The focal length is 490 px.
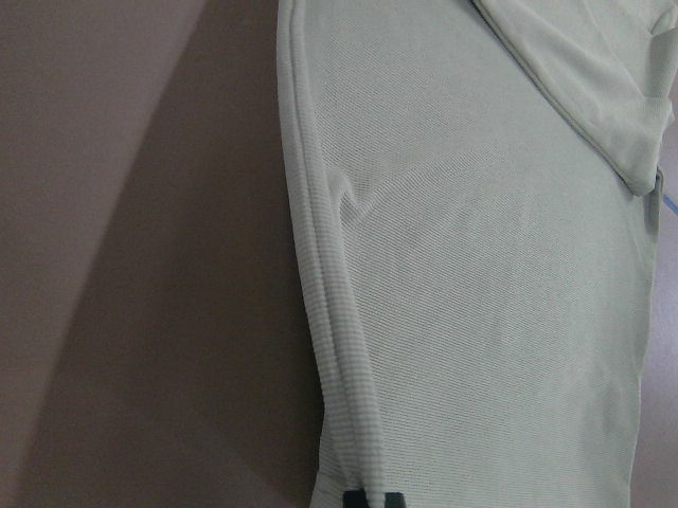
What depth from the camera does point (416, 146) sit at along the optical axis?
0.334 meters

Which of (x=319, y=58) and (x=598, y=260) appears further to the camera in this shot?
(x=598, y=260)

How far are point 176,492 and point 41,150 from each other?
0.528 ft

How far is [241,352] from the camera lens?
24.8cm

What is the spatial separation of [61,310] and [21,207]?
44 millimetres

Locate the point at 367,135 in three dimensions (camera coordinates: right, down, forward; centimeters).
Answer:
(1.7, -7.6, 30.8)

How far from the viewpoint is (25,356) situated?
7.64 inches

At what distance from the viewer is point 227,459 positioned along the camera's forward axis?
24.0cm

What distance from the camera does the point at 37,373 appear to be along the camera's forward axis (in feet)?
0.643

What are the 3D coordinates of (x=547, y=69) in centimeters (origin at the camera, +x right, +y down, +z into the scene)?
(18.1, -16.4, 43.0)

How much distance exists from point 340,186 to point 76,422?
17.9 centimetres

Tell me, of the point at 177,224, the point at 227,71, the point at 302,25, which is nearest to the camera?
the point at 177,224

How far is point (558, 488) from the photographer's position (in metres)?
0.408

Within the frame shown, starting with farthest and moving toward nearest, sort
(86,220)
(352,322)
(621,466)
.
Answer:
(621,466)
(86,220)
(352,322)

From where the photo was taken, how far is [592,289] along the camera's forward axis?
1.523 feet

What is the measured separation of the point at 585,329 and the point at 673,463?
0.245m

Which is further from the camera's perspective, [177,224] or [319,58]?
[319,58]

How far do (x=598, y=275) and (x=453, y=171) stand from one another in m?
0.217

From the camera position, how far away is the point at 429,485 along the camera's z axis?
1.049 feet

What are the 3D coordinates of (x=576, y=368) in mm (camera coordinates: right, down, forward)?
(211, 100, 438)

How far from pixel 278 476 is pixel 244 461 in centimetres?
2.2

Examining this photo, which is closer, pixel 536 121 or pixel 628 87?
pixel 536 121

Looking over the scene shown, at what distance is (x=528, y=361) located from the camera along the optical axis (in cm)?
39.5
